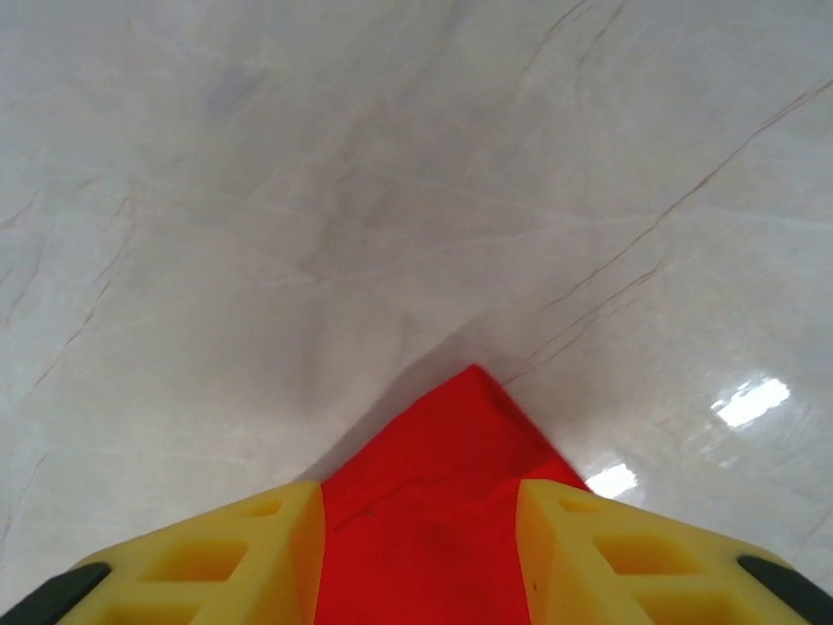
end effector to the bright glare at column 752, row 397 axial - 1.4 centimeters
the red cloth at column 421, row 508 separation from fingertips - 1.6 centimeters
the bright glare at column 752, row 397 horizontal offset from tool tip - Right by 6.5 centimeters
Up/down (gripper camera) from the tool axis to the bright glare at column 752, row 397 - Up
